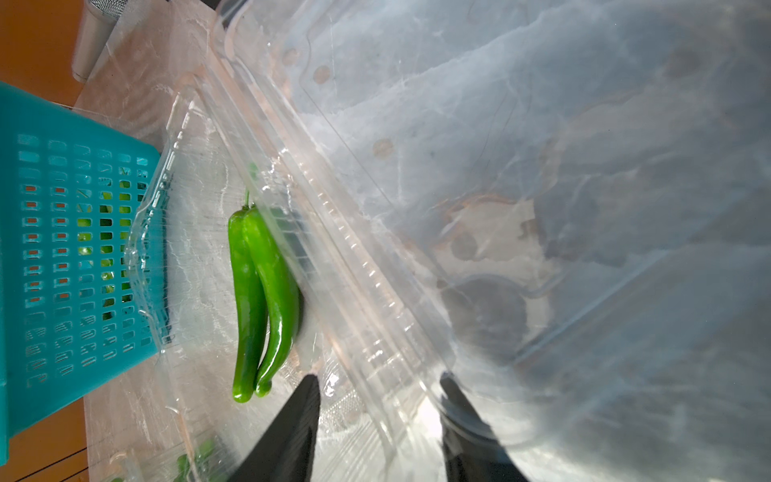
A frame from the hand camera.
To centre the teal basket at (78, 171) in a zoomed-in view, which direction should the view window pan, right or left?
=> left
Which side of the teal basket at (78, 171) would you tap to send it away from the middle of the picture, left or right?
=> right
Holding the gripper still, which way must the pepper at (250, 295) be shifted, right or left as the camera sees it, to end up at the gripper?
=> right
